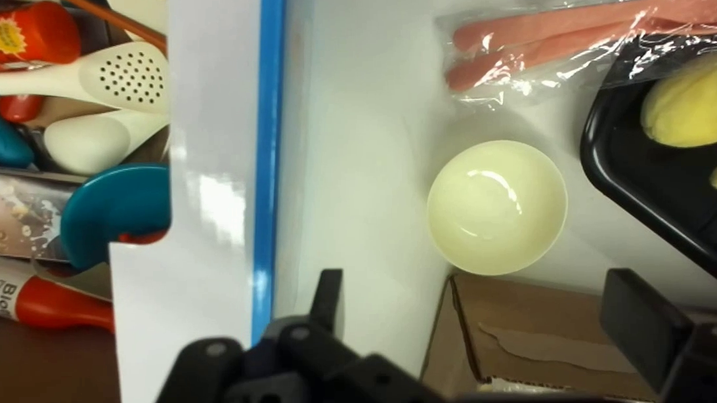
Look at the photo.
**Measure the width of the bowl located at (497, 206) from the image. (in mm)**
About 84 millimeters.

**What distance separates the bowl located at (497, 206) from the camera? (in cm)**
31.1 centimeters, roughly.

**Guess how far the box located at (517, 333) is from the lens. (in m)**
Close to 0.268 meters.

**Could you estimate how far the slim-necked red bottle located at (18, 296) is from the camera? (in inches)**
It's roughly 10.4 inches from the lens.

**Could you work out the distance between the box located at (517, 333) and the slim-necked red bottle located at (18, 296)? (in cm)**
Somewhere around 27.5 centimeters.

